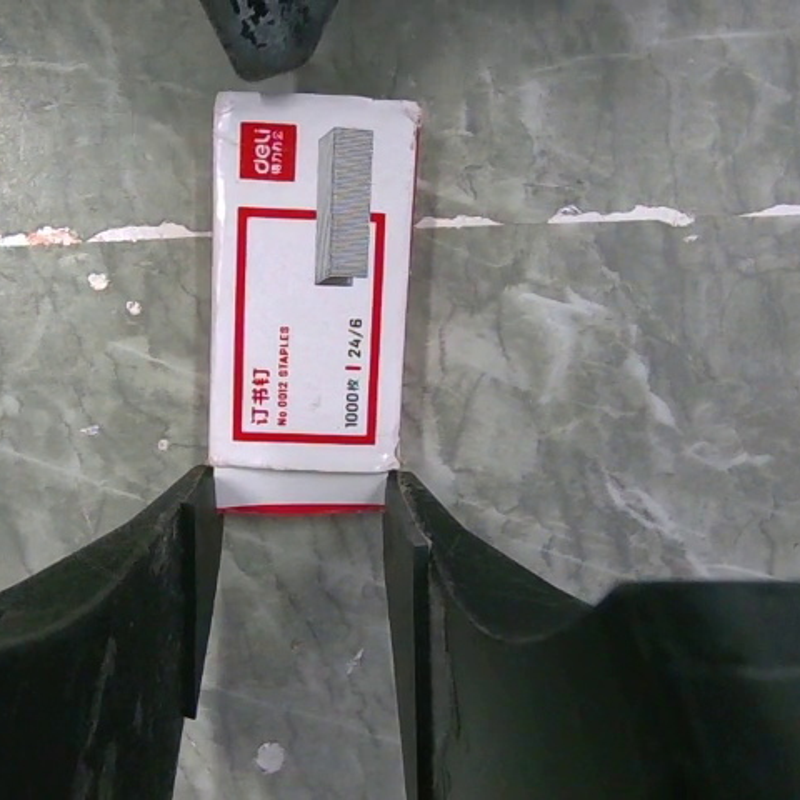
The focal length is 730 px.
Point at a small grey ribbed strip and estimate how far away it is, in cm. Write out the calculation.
Pixel: (345, 145)
Edge pixels: (341, 284), (346, 129)
Apparent size = √((346 - 341)² + (284 - 129)²) = 155 px
Physical size ≈ 2.7 cm
Distance from the camera = focal length × physical size / apparent size = 730 × 2.7 / 155 = 12.7 cm
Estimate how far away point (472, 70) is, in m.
0.145
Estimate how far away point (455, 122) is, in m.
0.146
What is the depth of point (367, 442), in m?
0.138
